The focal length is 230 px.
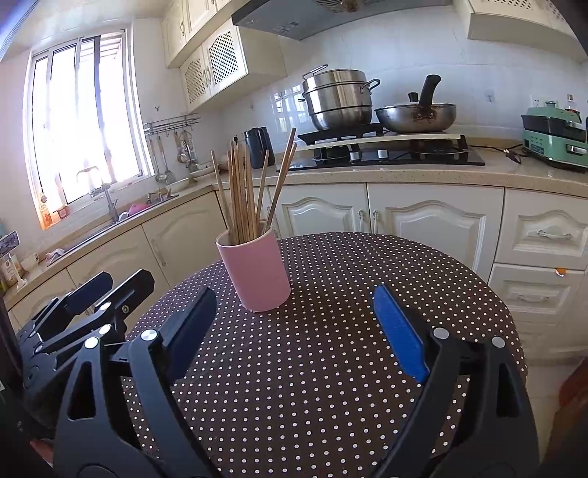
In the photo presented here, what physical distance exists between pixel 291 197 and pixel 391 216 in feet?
1.192

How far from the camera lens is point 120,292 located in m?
0.104

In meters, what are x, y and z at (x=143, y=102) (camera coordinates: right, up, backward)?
(-1.068, 0.871, -1.148)

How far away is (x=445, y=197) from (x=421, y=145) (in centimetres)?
32.8

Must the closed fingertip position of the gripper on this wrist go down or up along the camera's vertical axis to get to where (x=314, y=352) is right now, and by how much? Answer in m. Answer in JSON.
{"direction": "down", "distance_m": 0.102}

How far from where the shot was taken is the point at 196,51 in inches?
43.23

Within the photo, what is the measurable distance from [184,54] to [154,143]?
2.246 feet

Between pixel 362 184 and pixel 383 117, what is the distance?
290 millimetres

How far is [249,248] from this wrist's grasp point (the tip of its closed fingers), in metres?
0.147

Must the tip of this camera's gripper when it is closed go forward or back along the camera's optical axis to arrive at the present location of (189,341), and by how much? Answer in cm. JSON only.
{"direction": "back", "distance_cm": 5.5}

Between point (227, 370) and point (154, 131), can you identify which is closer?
point (227, 370)

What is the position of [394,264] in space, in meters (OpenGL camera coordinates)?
(0.156, -0.060, -0.334)

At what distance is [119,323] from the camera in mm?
85

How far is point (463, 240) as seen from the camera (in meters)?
0.493

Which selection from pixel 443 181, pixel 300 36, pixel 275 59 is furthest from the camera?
pixel 275 59

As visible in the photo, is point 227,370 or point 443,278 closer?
point 227,370

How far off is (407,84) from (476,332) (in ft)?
3.521

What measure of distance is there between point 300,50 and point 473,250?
4.323 ft

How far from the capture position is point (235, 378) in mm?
201

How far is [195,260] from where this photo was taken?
105.5 cm

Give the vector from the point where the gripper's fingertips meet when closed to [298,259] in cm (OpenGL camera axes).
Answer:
(0.5, -2.4, -28.9)

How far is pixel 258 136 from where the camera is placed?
114.2 centimetres

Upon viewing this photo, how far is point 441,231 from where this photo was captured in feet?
1.734

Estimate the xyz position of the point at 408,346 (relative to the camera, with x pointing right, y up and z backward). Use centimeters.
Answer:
(4.5, -4.8, -7.3)

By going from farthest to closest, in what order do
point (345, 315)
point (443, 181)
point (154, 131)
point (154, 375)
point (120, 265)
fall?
point (154, 131) → point (120, 265) → point (443, 181) → point (345, 315) → point (154, 375)

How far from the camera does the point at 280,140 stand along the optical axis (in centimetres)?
145.9

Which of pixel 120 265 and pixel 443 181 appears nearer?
pixel 443 181
